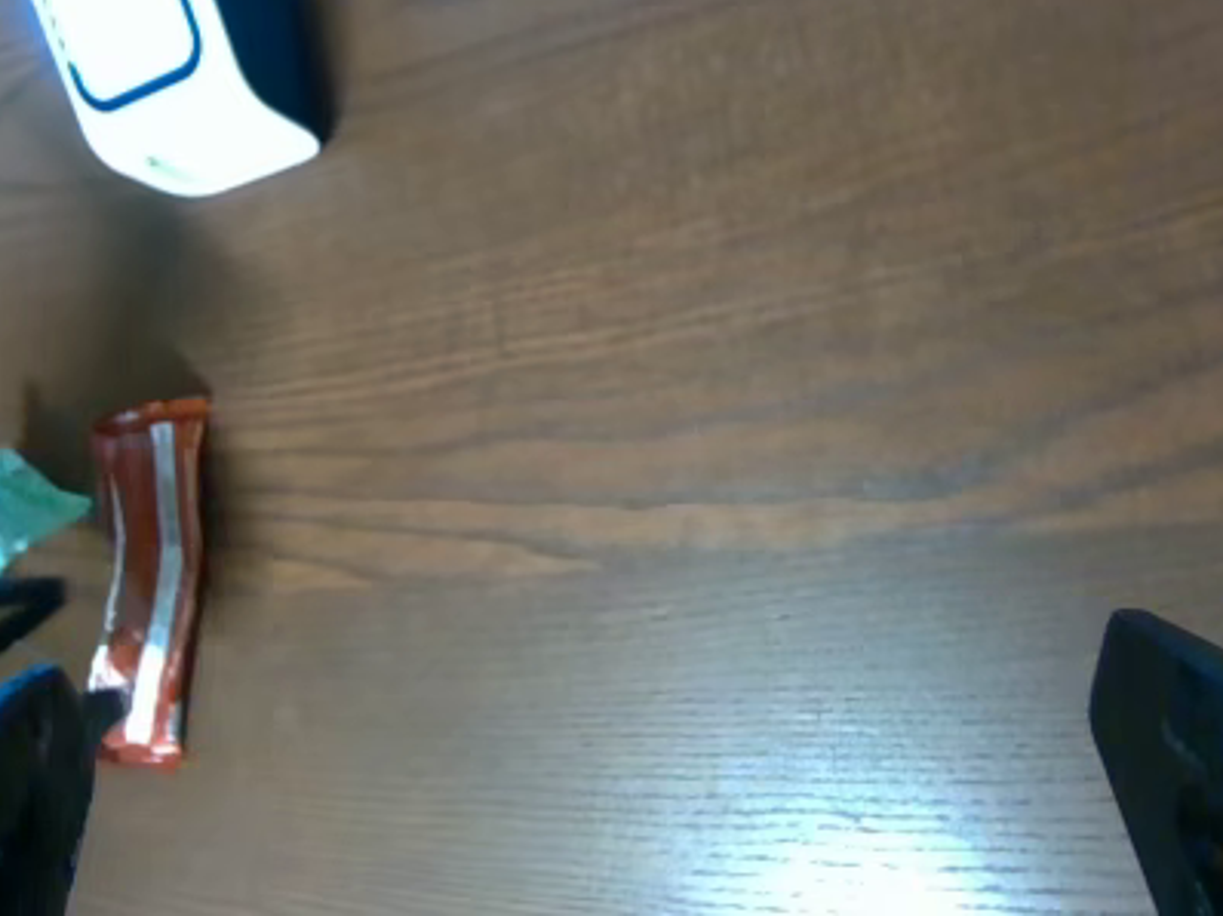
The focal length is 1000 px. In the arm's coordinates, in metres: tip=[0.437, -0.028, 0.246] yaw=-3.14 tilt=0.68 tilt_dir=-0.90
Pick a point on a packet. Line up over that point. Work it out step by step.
Packet: at (149, 441)
Going straight down, the gripper lands at: (916, 529)
Error right in the image ≈ -0.336 m
Error up in the image ≈ 0.028 m
Image right, in the arm's axes = (cos(yaw), sin(yaw)) = (cos(-3.14), sin(-3.14)) = (-1.000, -0.002)
Image up, in the arm's axes = (-sin(yaw), cos(yaw)) = (0.002, -1.000)
Move = error right × image right + error up × image up = -0.336 × (-1.000, -0.002) + 0.028 × (0.002, -1.000) = (0.336, -0.027) m
New position = tip + move = (0.437, -0.028) + (0.336, -0.027) = (0.773, -0.055) m
Length of the move = √(0.336² + (-0.027)²) = 0.337 m
Lined up to begin with (within 0.02 m)? 0.337 ≥ 0.02, so no
